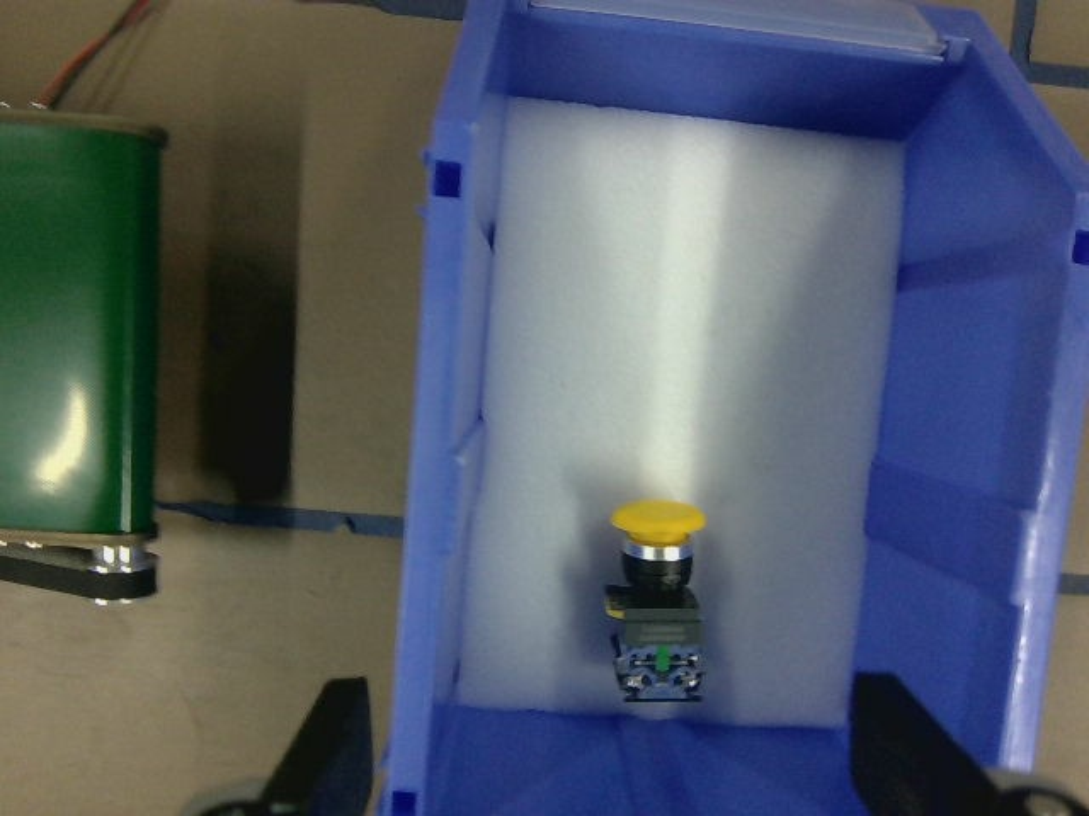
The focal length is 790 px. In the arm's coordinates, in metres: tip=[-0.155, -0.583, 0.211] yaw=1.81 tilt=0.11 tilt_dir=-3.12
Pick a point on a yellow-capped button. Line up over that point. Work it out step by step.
Yellow-capped button: at (652, 522)
Spot straight below the gripper: (567, 537)
Error right in the image ≈ 0.032 m
Error up in the image ≈ 0.011 m
Image right, in the arm's axes = (cos(yaw), sin(yaw)) = (cos(1.81), sin(1.81)) = (-0.237, 0.972)
Image up, in the arm's axes = (-sin(yaw), cos(yaw)) = (-0.972, -0.237)
Move = error right · image right + error up · image up = 0.032 · (-0.237, 0.972) + 0.011 · (-0.972, -0.237) = (-0.018, 0.028) m
Goal = tip + move = (-0.155, -0.583) + (-0.018, 0.028) = (-0.173, -0.555) m
Distance to move = √((-0.018)² + 0.028²) = 0.033 m
Lined up already (within 0.02 m)? 0.033 ≥ 0.02, so no
